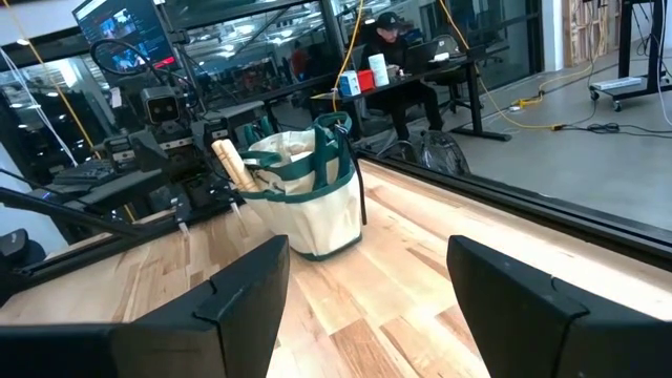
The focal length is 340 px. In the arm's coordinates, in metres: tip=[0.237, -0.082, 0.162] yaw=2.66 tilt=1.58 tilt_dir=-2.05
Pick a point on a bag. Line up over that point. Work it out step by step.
Bag: pixel (307, 204)
Spot straight below the gripper: below the image
Gap right in the image ≈ -0.080 m
Gap up in the image ≈ 0.280 m
Image right, in the arm's axes = (cos(yaw), sin(yaw)) = (cos(2.66), sin(2.66)) = (-0.886, 0.463)
Image up, in the arm's axes = (-sin(yaw), cos(yaw)) = (-0.463, -0.886)
Move = gap right × image right + gap up × image up = -0.080 × (-0.886, 0.463) + 0.280 × (-0.463, -0.886) = (-0.059, -0.285) m
New position = tip + move = (0.237, -0.082) + (-0.059, -0.285) = (0.178, -0.367) m
Distance to move = √((-0.059)² + (-0.285)²) = 0.291 m
Lined up to begin with (within 0.02 m)? 0.291 ≥ 0.02, so no
